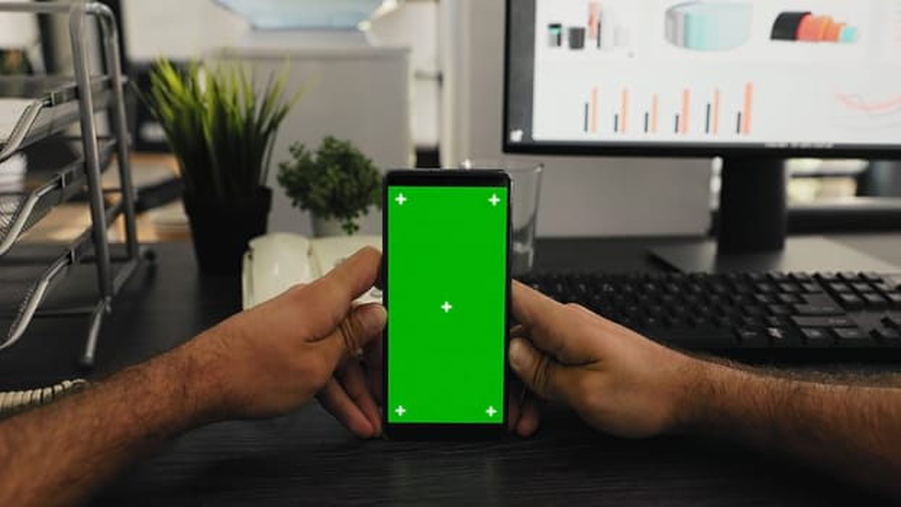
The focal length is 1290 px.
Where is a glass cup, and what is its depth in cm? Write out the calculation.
Pixel: (519, 206)
Edge pixels: (512, 160), (529, 271)
Size in pixels = √((529 − 512)² + (271 − 160)²) = 112 px
Real size ≈ 10.0 cm
Depth = focal length × real size ÷ size in pixels = 1290 × 10.0 ÷ 112 = 115.2 cm
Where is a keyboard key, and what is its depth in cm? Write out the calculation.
Pixel: (822, 322)
Edge pixels: (791, 320), (853, 323)
Size in pixels = √((853 − 791)² + (323 − 320)²) = 62 px
Real size ≈ 4.6 cm
Depth = focal length × real size ÷ size in pixels = 1290 × 4.6 ÷ 62 = 95.7 cm
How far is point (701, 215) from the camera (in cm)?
132.7
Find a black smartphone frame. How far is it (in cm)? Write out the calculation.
Pixel: (445, 181)
Edge pixels: (445, 170), (445, 436)
Size in pixels = 436 − 170 = 266 px
Real size ≈ 17.2 cm
Depth = focal length × real size ÷ size in pixels = 1290 × 17.2 ÷ 266 = 83.4 cm
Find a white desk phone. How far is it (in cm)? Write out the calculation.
Pixel: (294, 262)
Edge pixels: (241, 274), (380, 245)
Size in pixels = √((380 − 241)² + (274 − 245)²) = 142 px
Real size ≈ 11.9 cm
Depth = focal length × real size ÷ size in pixels = 1290 × 11.9 ÷ 142 = 108.1 cm
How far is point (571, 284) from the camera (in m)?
1.024
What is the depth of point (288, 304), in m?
0.829
